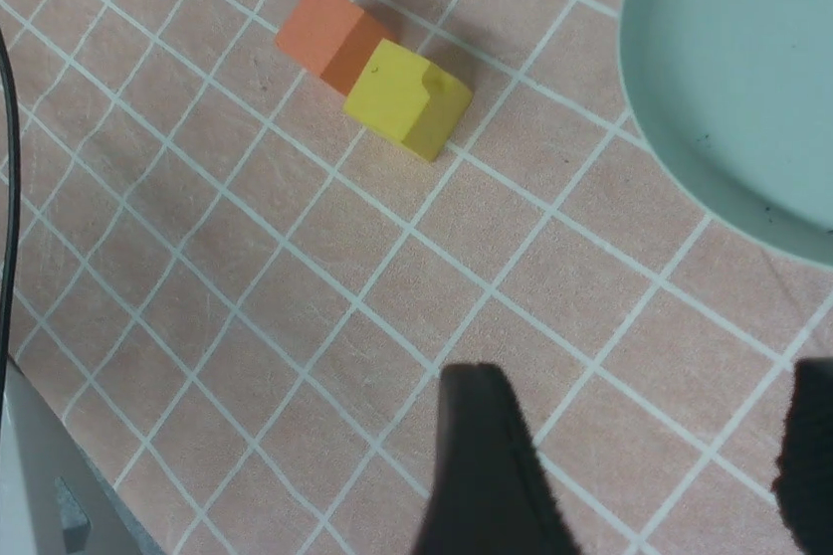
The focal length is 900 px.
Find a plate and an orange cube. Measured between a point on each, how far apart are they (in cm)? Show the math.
Plate: pixel (760, 36), depth ≈ 34.1 cm
Orange cube: pixel (331, 34), depth ≈ 40.2 cm
Offset across the image ≈ 15.9 cm
Depth offset = 40.2 − 34.1 = 6.1 cm
Total distance = √(offset across the image² + depth offset²) = √(15.9² + 6.1²) = 17.0 cm
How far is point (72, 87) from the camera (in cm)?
54.5
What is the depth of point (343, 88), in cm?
41.2
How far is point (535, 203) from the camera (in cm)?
37.4
